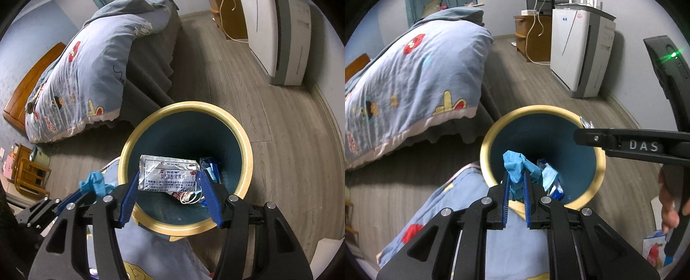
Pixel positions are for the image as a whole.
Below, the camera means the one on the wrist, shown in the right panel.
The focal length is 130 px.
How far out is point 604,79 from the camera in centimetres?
70.0

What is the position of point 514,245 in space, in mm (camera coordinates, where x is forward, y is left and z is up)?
(179, 6, -179)

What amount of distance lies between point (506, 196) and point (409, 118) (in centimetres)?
32.9

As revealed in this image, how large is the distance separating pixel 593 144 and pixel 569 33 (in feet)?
2.506

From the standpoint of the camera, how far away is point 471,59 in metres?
0.203

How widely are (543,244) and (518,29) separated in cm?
161.9

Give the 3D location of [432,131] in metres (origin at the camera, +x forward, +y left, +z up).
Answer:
(0.382, 0.289, 0.037)

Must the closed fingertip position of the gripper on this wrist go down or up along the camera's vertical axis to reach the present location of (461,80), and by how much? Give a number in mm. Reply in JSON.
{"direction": "up", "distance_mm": 145}

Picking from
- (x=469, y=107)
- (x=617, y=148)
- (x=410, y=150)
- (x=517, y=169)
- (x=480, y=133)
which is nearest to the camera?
(x=617, y=148)

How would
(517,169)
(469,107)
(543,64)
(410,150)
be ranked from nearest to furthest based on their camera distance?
(517,169) → (469,107) → (410,150) → (543,64)

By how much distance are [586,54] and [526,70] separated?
0.590 metres

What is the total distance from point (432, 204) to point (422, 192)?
0.362 metres

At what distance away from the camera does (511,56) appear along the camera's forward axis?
125.8 centimetres

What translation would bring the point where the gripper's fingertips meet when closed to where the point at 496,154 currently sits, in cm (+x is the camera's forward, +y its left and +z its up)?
(16.4, 4.7, 0.7)

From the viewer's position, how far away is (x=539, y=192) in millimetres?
89

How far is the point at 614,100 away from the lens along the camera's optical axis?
2.204 feet

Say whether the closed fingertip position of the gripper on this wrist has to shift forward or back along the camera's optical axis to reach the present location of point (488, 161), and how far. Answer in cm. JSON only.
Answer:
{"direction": "forward", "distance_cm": 11.9}

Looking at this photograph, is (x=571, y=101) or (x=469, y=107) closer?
(x=469, y=107)

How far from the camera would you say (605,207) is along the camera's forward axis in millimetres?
391

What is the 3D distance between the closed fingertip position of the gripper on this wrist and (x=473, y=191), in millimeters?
148

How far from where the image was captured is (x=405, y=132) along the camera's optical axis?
10.78 inches

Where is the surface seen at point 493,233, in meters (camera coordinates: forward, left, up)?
(0.192, 0.043, -0.162)

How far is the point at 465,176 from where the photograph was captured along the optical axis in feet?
0.851

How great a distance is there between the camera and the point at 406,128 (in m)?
0.266

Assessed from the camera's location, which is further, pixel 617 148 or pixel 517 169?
pixel 517 169

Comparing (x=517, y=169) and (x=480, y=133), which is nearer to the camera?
(x=517, y=169)

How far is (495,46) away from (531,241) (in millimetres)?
2247
